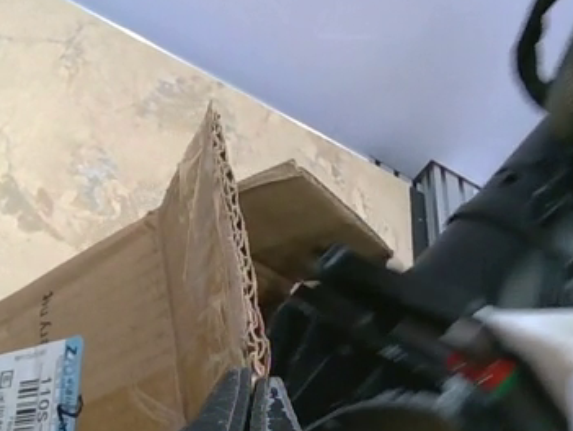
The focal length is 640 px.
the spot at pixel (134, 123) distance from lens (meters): 0.62
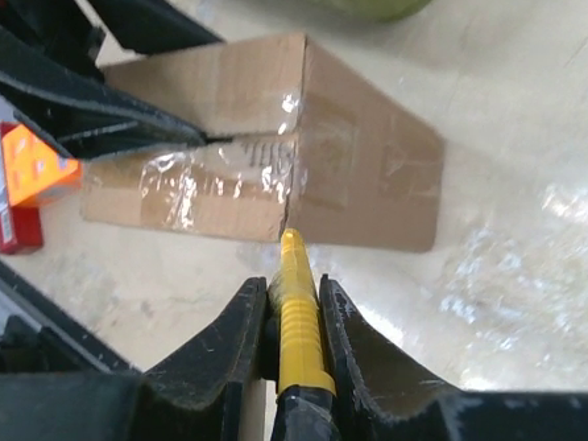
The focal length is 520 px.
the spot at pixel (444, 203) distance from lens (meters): 0.43
